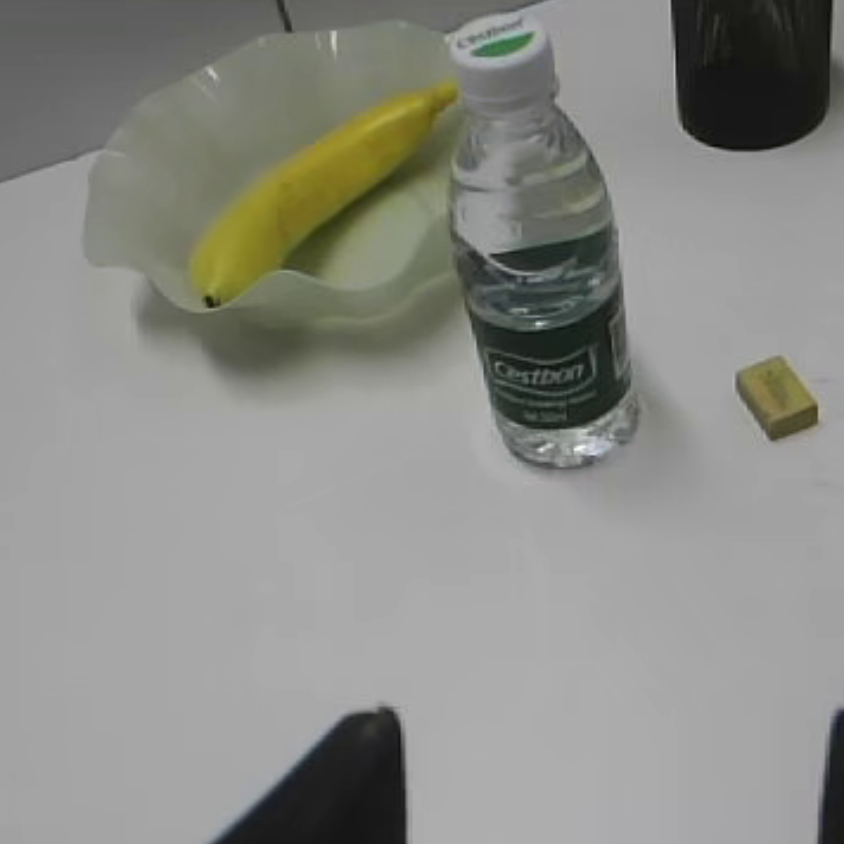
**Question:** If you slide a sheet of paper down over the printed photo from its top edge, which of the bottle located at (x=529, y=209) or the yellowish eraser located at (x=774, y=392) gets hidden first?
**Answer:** The bottle.

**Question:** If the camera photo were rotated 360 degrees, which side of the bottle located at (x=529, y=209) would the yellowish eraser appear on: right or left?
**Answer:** Right.

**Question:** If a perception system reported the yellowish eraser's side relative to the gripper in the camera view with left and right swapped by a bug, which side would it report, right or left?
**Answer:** Left.

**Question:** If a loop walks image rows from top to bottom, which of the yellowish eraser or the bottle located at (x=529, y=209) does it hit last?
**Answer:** The yellowish eraser.

